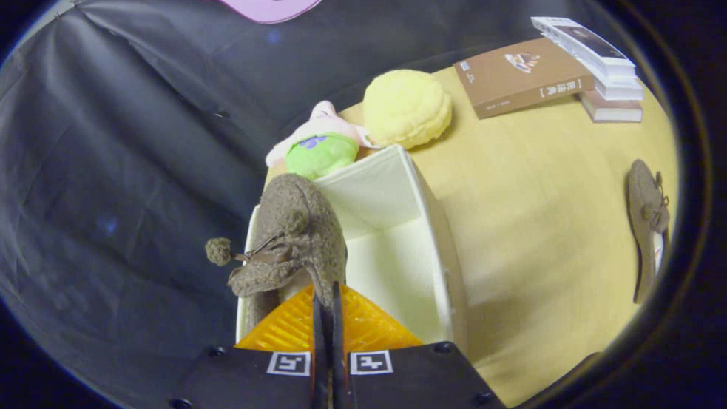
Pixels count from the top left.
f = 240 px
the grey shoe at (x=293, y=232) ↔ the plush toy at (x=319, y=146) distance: 281 mm
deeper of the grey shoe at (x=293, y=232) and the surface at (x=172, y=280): The surface at (x=172, y=280)
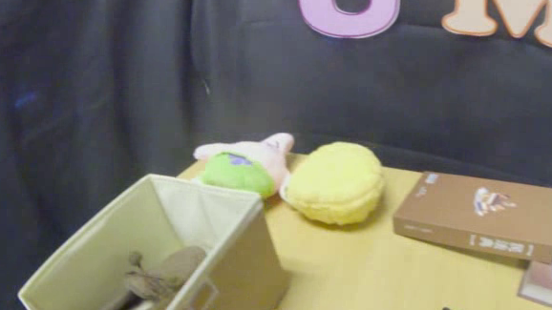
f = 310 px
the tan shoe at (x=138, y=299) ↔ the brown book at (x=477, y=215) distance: 507 mm
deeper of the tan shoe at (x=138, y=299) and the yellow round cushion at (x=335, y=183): The yellow round cushion
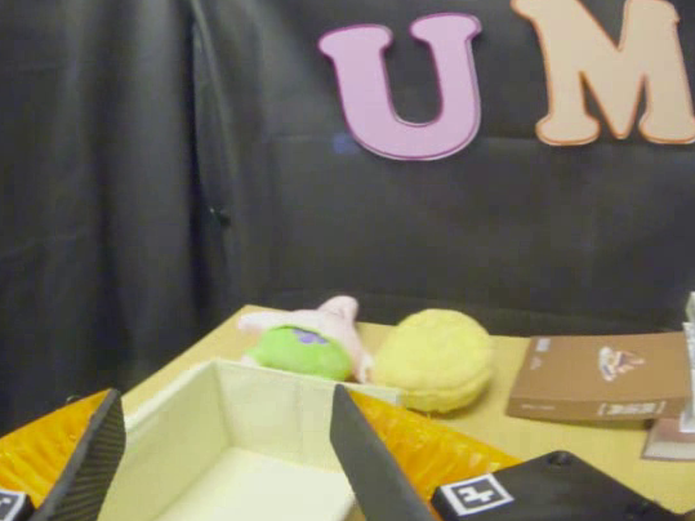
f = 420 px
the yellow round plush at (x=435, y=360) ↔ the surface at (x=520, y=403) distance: 138 mm
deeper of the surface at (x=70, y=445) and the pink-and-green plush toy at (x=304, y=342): The pink-and-green plush toy at (x=304, y=342)
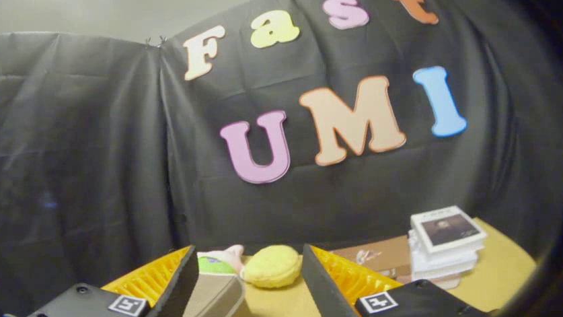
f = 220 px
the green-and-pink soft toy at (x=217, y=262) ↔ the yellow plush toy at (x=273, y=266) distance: 168 mm
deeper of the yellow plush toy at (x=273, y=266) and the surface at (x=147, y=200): The surface at (x=147, y=200)
